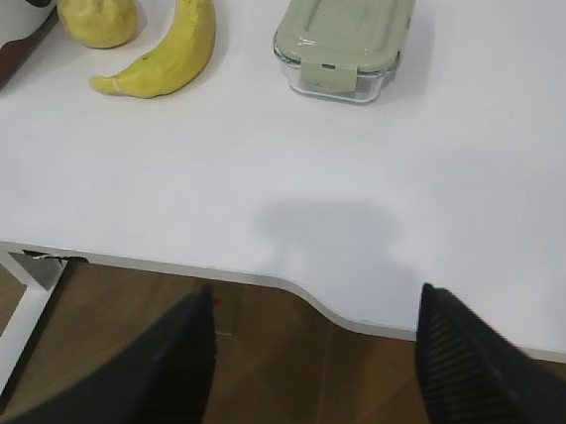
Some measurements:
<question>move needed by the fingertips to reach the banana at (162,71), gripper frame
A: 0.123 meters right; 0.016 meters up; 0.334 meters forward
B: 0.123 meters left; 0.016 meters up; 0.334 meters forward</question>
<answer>B</answer>
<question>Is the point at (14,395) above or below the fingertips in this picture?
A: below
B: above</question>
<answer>A</answer>
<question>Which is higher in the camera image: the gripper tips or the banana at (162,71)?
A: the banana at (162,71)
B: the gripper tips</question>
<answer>A</answer>
